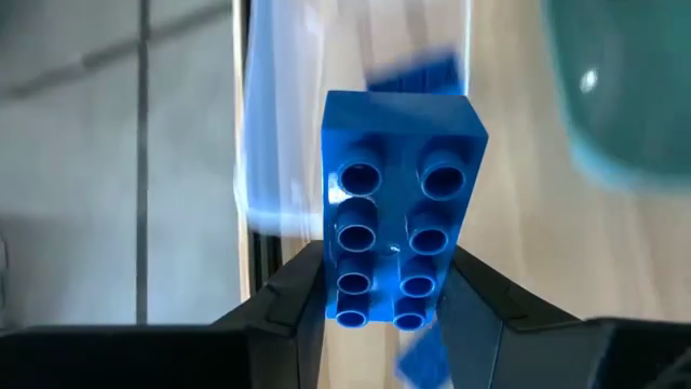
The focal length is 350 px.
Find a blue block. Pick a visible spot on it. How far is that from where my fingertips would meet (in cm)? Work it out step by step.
Where the fingertips would meet: pixel (380, 258), depth ≈ 11.0 cm
Blue block: pixel (404, 139), depth ≈ 6.8 cm
Forward = object depth − fingertip depth = 6.8 − 11.0 = -4.2 cm
Right of the fingertips ≈ 0.1 cm
Down from the fingertips ≈ -3.0 cm
Distance = √(forward² + right² + down²) = √((-4.2)² + 0.1² + (-3.0)²) = 5.2 cm
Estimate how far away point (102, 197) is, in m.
1.741
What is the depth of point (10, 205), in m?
2.057
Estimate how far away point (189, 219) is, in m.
1.489
